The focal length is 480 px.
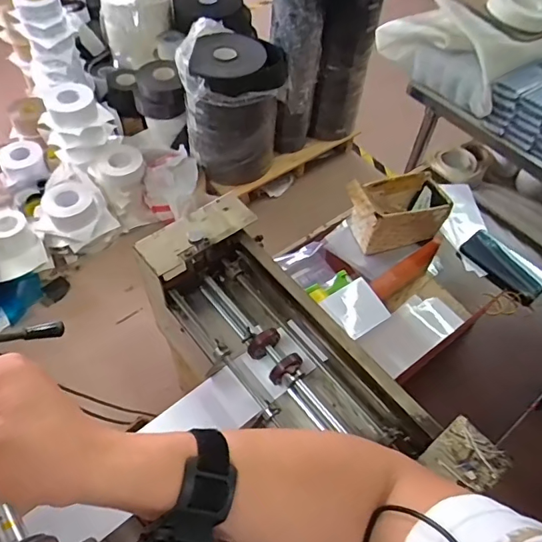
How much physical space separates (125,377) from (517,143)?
1397 millimetres

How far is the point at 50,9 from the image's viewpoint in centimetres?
171.2

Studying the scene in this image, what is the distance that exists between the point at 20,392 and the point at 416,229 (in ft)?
2.466

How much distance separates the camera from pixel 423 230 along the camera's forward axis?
89.9cm

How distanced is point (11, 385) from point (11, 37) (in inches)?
88.11

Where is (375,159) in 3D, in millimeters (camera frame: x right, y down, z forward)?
(463, -494, 2121)

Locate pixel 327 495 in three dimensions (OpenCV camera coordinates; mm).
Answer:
(40, 162, 338)

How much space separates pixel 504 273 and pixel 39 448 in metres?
0.829

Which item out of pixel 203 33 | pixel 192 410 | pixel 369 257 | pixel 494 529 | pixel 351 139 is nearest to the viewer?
pixel 494 529

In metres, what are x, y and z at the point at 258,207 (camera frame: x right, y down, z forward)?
(-0.052, -0.265, 1.978)

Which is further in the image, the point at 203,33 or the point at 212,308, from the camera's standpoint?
the point at 203,33

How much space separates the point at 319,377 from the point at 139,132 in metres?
1.730

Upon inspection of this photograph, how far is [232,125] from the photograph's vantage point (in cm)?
166.3

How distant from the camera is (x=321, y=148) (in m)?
1.989

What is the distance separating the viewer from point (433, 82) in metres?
1.116

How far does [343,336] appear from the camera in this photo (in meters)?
0.580

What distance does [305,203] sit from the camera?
1.927m

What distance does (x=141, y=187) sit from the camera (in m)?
1.752

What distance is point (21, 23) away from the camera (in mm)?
1725

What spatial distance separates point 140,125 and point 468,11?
1366 millimetres

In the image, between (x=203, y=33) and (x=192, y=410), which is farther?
(x=203, y=33)

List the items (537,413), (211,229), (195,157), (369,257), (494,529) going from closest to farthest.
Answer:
(494,529) → (211,229) → (369,257) → (537,413) → (195,157)

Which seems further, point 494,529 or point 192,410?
point 192,410
